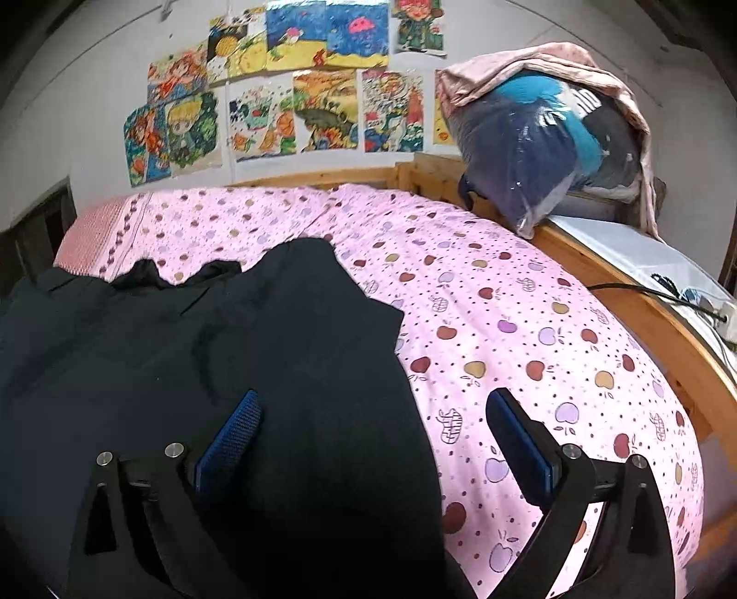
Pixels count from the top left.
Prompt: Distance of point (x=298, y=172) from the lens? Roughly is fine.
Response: 105 centimeters.

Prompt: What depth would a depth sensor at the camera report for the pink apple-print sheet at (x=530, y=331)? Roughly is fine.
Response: 23 centimeters.

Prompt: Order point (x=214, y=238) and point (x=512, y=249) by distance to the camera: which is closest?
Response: Point (x=512, y=249).

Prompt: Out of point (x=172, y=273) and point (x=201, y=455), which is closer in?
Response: Point (x=201, y=455).

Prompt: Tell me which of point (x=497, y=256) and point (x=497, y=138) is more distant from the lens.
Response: Point (x=497, y=138).

